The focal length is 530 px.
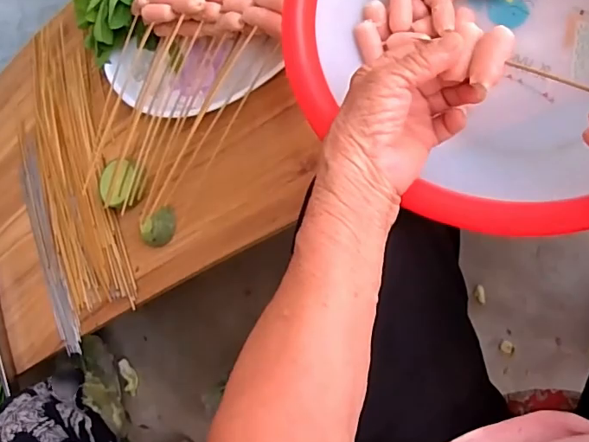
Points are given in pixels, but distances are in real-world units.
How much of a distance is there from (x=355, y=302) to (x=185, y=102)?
360 millimetres

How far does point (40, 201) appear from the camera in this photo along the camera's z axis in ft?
2.359

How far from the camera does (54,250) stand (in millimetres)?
693

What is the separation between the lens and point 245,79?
0.557 m

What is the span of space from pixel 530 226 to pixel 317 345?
16.0 cm

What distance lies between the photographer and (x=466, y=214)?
0.337 m

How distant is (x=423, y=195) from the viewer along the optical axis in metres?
0.350

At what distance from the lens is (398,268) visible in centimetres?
38.1

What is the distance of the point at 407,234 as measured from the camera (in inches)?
15.04

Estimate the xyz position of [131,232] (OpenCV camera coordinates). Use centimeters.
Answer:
(-19.9, 0.8, 62.6)

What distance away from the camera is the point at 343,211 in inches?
12.51

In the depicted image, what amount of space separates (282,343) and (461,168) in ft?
0.860

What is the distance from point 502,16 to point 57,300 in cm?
64.4

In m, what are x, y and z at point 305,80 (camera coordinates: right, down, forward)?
(0.005, -0.111, 0.414)

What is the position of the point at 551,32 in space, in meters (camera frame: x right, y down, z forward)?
(0.228, -0.186, 0.435)

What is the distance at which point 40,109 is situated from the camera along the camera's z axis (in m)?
0.735
